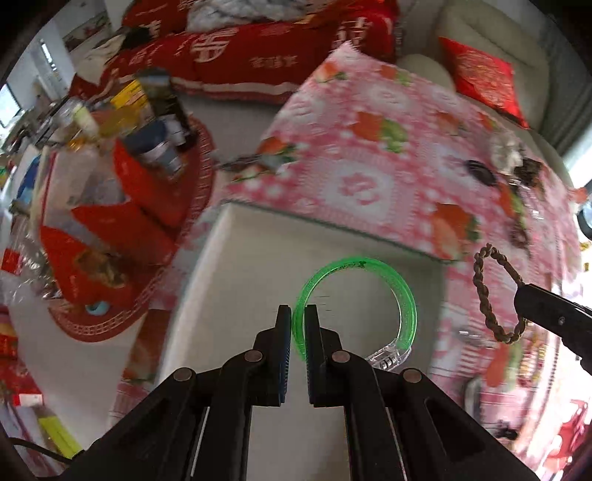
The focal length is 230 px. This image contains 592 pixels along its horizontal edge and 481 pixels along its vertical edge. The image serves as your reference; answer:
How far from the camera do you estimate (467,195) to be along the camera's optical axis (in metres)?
0.244

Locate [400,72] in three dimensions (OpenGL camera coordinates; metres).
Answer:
(0.233, 0.414, -0.361)

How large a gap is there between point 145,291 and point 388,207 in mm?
463

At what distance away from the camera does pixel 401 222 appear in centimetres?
22.7

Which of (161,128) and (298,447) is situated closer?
(298,447)

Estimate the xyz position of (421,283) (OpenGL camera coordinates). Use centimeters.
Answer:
(12.1, -3.0, -19.9)

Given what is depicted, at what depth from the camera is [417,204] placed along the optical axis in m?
0.235

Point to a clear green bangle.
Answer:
[402,292]

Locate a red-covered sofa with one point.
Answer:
(241, 48)

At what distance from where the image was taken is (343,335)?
0.603 feet

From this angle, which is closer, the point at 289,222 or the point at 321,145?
the point at 289,222

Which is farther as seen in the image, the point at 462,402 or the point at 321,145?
the point at 321,145

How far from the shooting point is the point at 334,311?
19.1 cm

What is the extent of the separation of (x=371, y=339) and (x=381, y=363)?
2.48 inches

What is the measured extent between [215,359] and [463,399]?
10.17 inches

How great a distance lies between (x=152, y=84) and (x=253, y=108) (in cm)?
80.1

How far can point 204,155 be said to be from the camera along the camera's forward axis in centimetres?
51.3

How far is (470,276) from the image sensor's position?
20.6cm

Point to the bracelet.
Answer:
(481, 285)

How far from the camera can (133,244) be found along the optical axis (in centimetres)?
31.6
